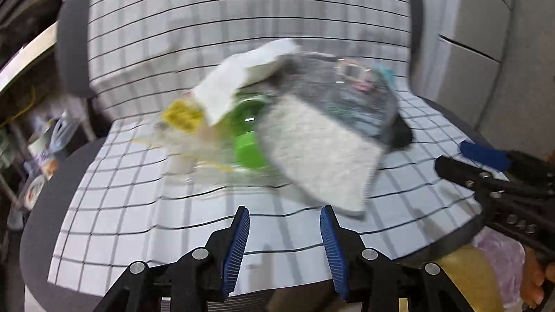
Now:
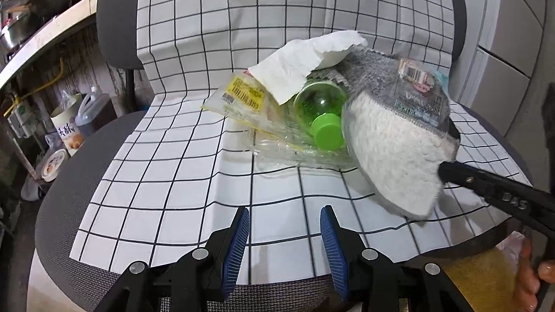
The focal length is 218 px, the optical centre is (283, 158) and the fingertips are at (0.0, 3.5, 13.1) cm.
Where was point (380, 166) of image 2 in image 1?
[308, 174]
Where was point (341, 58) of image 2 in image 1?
[271, 70]
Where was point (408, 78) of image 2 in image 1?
[347, 78]
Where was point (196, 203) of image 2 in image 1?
[142, 227]
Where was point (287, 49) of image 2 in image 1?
[223, 67]
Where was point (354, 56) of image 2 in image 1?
[291, 64]
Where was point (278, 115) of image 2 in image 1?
[215, 135]
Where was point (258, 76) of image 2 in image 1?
[198, 97]
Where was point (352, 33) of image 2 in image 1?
[283, 42]
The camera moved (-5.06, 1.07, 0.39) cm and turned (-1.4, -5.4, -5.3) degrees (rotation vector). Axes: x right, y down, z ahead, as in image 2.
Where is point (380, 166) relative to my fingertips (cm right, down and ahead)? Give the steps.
In image 1: (308, 174)
Lens distortion: too large to triangulate
Estimated depth ≈ 17.9 cm
Right of the camera ≈ 8.6 cm
Down from the camera ≈ 0.7 cm
From the fingertips = (right, down, depth) - fingertips = (8.6, 0.7, 17.9) - (0.0, 3.5, 13.1) = (8.6, -2.8, 4.8) cm
Between the fingers? no
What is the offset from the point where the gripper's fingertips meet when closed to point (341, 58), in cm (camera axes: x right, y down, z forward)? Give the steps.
In image 1: (271, 70)
Lens distortion: too large to triangulate
Estimated depth ≈ 24.0 cm
Right of the camera ≈ 7.2 cm
Down from the camera ≈ -12.3 cm
From the fingertips = (right, down, depth) - fingertips = (7.2, -12.3, 24.0) - (0.0, 3.5, 13.1) = (7.2, -15.8, 10.9) cm
Between the fingers? no
